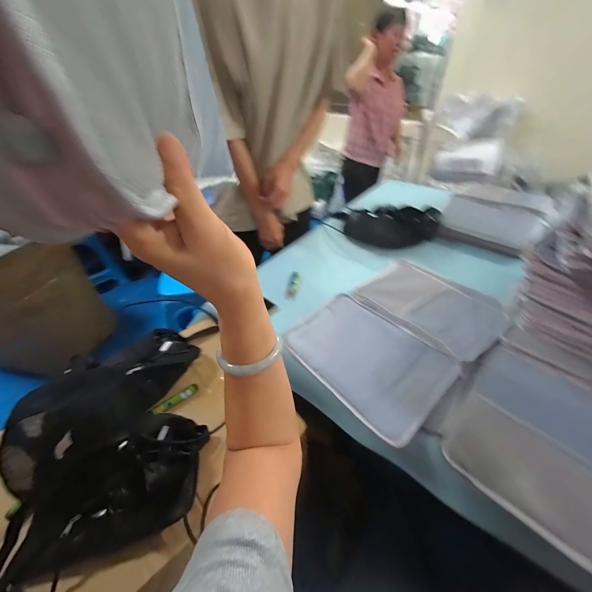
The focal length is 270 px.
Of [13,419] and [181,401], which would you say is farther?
[181,401]

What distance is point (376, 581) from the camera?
66.6 cm

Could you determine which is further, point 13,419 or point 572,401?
point 572,401

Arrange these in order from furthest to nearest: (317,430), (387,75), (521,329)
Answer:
(387,75) > (317,430) > (521,329)

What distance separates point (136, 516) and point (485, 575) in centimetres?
80.5

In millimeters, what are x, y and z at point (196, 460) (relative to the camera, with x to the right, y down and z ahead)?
(-168, 278, 455)

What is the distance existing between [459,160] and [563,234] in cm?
153.1

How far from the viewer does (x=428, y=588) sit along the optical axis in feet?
2.155

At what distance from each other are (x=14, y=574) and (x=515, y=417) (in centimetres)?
79.4

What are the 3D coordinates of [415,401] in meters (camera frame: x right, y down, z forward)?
(0.223, 0.197, 0.506)

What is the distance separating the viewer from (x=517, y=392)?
498 mm

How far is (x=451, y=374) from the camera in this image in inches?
20.38

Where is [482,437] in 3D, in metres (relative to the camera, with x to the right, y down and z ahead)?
(0.313, 0.237, 0.453)

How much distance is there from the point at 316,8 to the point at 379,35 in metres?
1.037

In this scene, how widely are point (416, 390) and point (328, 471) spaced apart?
46.1 centimetres

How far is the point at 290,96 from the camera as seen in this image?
76.0 cm

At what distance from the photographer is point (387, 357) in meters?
0.570

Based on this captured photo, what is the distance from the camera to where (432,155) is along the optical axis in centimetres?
182.4

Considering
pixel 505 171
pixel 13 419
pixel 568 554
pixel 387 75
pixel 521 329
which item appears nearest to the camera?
pixel 568 554

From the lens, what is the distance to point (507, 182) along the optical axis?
170.7 cm

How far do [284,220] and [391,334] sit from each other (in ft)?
1.871

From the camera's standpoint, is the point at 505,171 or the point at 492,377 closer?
the point at 492,377

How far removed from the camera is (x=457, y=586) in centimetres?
64.9
